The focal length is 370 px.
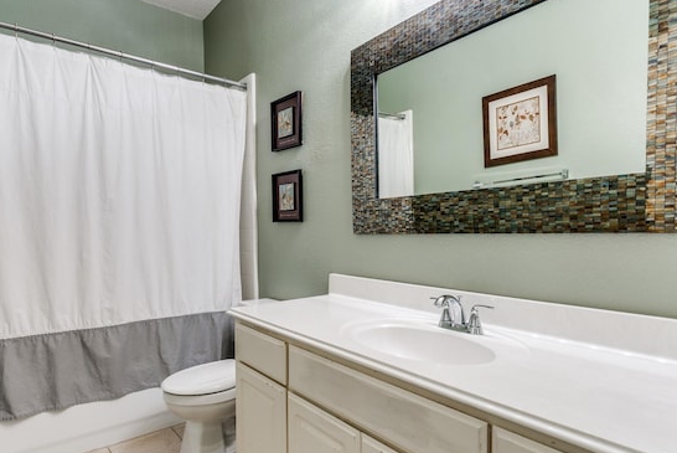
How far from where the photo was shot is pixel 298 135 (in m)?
1.93

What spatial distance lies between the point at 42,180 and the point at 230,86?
4.13 ft

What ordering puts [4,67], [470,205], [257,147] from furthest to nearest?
1. [257,147]
2. [4,67]
3. [470,205]

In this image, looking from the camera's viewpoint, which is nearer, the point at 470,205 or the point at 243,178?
the point at 470,205

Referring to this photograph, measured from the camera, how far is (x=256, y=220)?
91.5 inches

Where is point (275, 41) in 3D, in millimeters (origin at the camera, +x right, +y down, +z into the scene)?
(-361, -1060, 2128)

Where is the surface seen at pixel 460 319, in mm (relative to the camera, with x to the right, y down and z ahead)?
(380, 290, 1167)

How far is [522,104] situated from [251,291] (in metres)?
1.82

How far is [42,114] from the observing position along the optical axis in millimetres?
1734

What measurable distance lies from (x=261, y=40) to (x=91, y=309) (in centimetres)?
178

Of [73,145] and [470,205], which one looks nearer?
[470,205]

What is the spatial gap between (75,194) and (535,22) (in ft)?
6.73

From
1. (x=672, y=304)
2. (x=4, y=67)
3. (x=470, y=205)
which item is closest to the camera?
(x=672, y=304)

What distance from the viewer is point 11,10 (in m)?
2.14

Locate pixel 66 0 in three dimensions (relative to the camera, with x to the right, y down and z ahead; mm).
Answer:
(-1708, -1415, 2297)

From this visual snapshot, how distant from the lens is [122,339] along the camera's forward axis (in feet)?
6.31

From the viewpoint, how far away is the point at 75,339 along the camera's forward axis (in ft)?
5.92

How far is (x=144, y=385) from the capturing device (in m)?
2.00

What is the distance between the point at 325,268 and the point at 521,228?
0.95 meters

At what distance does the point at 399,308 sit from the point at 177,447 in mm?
1459

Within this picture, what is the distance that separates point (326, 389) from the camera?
1034mm

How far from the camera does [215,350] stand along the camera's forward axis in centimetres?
223

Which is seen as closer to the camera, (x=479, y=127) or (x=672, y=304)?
(x=672, y=304)
